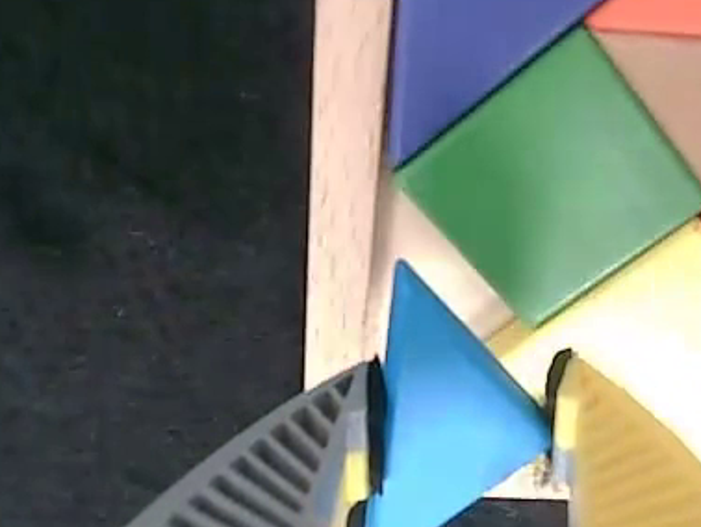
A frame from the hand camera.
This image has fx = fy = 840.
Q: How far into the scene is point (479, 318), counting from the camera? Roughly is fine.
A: 14 cm
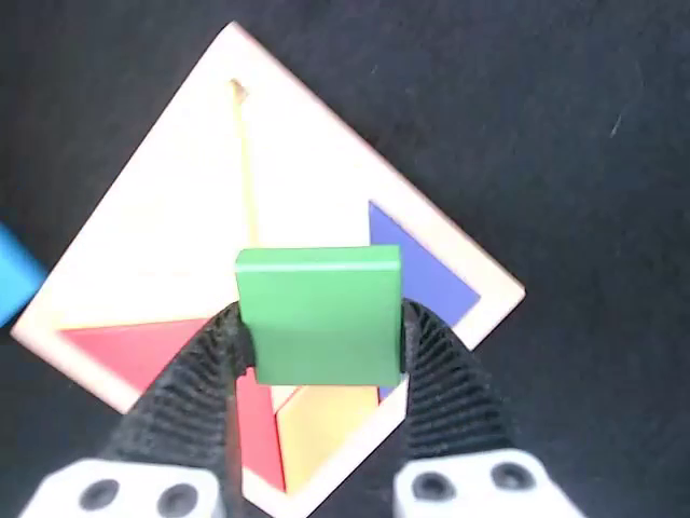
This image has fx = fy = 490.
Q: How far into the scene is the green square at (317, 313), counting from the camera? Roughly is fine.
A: 12 cm
